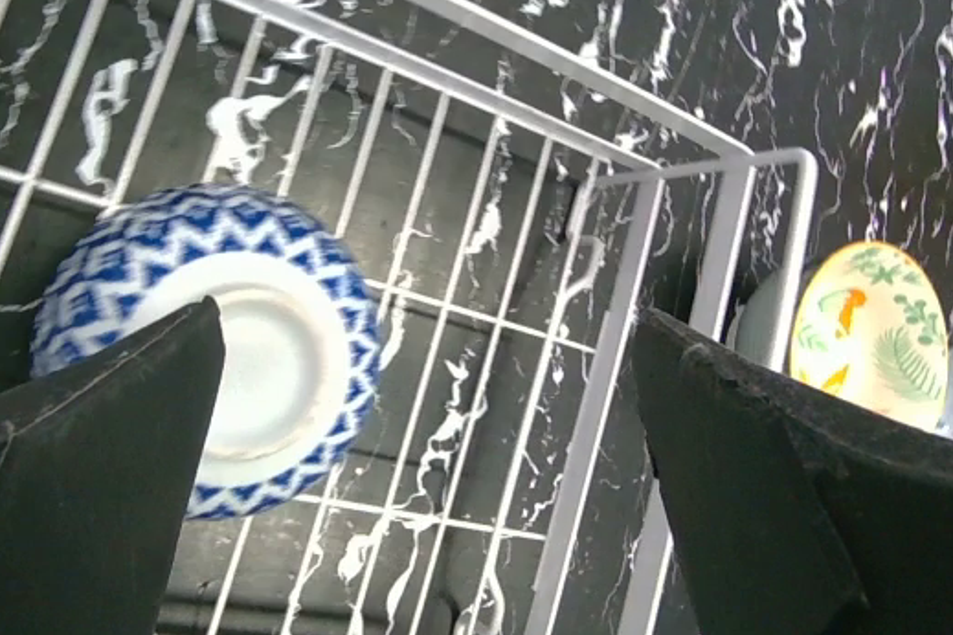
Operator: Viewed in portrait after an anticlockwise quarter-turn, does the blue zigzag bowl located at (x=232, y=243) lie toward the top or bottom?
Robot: Bottom.
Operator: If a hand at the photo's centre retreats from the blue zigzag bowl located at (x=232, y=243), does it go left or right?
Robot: Right.
